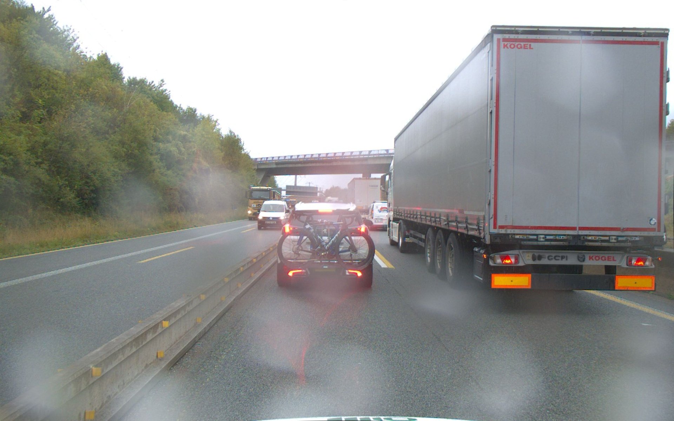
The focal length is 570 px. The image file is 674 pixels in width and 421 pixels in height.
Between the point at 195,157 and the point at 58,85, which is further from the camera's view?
the point at 195,157

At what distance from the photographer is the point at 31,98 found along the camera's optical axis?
32769 mm

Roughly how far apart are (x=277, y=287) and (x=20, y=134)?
20.0 metres

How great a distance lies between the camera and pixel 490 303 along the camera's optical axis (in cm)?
807

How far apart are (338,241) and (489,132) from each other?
325 centimetres

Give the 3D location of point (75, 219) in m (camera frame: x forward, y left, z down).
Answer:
(26.81, 12.64, 0.54)

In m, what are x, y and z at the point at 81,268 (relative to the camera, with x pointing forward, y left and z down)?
(13.53, 6.23, 1.40)

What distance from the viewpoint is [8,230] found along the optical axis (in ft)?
63.5

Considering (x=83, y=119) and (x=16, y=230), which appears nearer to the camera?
(x=16, y=230)

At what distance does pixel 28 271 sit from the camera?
40.9 ft

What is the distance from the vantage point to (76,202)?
1092 inches

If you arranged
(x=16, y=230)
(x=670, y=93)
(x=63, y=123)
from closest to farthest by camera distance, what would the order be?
(x=670, y=93)
(x=16, y=230)
(x=63, y=123)

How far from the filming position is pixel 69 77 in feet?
130

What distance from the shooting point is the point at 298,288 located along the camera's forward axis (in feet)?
30.9

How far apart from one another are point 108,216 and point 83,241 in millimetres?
10478

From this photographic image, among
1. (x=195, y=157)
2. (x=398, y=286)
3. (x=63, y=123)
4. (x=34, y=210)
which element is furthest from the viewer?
(x=195, y=157)

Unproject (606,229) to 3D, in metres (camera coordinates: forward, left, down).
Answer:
(7.88, -3.67, 0.30)

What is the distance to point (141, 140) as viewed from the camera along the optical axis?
36734 millimetres

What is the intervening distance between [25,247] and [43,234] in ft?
9.29

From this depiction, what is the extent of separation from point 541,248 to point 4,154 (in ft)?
67.0

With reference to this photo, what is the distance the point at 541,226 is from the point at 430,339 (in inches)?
93.2

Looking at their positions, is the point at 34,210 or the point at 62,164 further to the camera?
the point at 62,164

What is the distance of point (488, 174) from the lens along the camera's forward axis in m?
7.98
